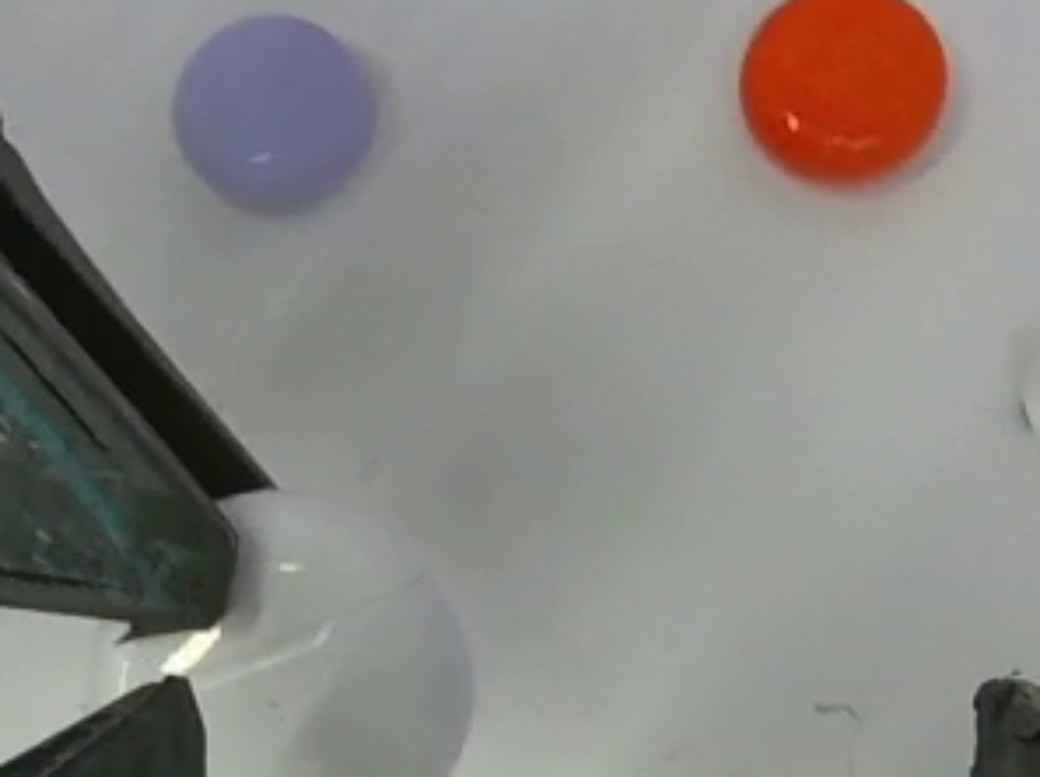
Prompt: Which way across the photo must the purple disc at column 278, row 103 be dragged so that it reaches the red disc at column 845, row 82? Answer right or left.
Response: right

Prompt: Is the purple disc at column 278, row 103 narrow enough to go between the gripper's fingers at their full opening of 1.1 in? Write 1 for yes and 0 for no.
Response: 0

